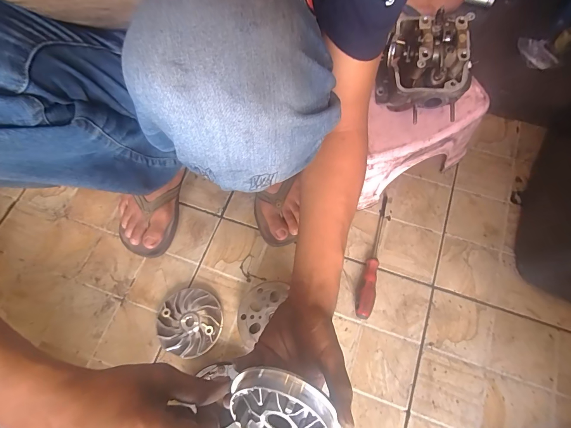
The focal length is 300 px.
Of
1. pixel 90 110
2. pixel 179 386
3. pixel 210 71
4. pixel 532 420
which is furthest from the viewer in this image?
pixel 532 420

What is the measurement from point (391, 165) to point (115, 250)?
511 mm

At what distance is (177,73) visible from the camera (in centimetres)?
15.7

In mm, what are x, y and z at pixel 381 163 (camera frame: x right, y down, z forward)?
(149, -77, 472)

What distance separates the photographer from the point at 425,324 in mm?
491

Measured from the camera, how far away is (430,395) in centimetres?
45.3

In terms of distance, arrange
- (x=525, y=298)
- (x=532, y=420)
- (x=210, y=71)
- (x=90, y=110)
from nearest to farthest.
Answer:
(x=210, y=71)
(x=90, y=110)
(x=532, y=420)
(x=525, y=298)

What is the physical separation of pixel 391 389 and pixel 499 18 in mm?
896

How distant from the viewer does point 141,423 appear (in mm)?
198

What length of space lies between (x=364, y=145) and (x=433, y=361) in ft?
1.183

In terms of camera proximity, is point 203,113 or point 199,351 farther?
point 199,351

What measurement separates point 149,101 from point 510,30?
3.038ft

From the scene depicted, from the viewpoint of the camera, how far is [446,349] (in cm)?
47.7

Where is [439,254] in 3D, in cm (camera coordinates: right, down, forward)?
(27.6, 7.4, 53.8)

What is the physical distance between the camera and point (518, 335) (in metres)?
0.476

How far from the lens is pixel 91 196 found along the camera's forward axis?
2.040 feet

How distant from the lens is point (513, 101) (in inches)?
27.21

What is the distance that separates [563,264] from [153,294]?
0.766 m

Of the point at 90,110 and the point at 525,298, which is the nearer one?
the point at 90,110

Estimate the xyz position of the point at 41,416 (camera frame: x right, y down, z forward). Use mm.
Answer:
(-179, 149, 217)

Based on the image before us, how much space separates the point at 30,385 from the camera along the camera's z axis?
21.9 cm

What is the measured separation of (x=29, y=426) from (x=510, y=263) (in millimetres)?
665

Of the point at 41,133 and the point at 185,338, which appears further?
the point at 185,338
